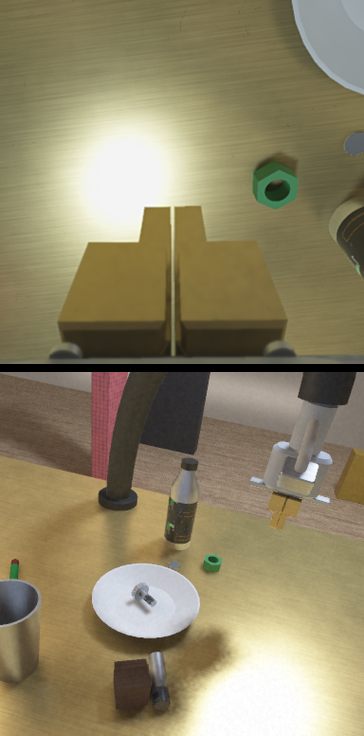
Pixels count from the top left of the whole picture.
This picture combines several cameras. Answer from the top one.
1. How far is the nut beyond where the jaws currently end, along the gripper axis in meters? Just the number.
0.148
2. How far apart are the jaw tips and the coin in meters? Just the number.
0.214
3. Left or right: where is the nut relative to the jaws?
right
